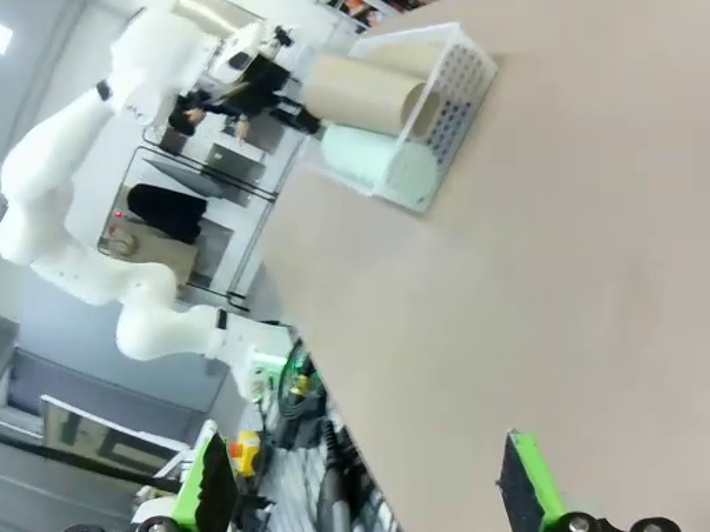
<question>Estimate, in the real 3D scene, the distance from point (192, 287) to the basket at (466, 87).
[A] 407.7 cm
[B] 986.1 cm
[C] 1533.5 cm
[D] 634.0 cm</question>
<answer>[A] 407.7 cm</answer>
<question>Estimate, in the real 3D scene, the distance from point (541, 87) to point (95, 223).
[A] 171.4 cm
[B] 267.5 cm
[C] 651.1 cm
[D] 417.3 cm</question>
<answer>[D] 417.3 cm</answer>
<question>Estimate, in the real 3D scene, the distance from point (503, 376) to point (248, 416).
[A] 52.7 cm
[B] 192.8 cm
[C] 27.5 cm
[D] 100.8 cm</question>
<answer>[D] 100.8 cm</answer>
<question>Estimate, in the real 3D scene, the distance from point (264, 470) to point (153, 236).
[A] 157.6 cm
[B] 73.7 cm
[C] 336.8 cm
[D] 720.0 cm</question>
<answer>[C] 336.8 cm</answer>
